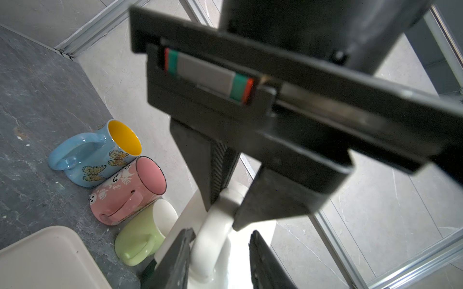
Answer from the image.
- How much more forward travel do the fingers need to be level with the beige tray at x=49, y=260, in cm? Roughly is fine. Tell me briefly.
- Looks like 6 centimetres.
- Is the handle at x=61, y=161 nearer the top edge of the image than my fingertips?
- Yes.
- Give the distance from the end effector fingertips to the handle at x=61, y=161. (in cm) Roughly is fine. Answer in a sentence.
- It's 31 centimetres.
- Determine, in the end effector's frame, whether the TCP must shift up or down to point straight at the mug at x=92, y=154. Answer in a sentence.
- Move down.
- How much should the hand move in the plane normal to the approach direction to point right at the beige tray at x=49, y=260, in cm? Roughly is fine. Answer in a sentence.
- Translate 23 centimetres left and 14 centimetres down.
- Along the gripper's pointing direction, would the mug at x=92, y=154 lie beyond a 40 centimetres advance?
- No.
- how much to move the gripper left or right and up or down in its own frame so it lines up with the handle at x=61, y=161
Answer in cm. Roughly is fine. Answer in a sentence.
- It's 26 centimetres left and 5 centimetres down.
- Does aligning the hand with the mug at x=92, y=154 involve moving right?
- No.
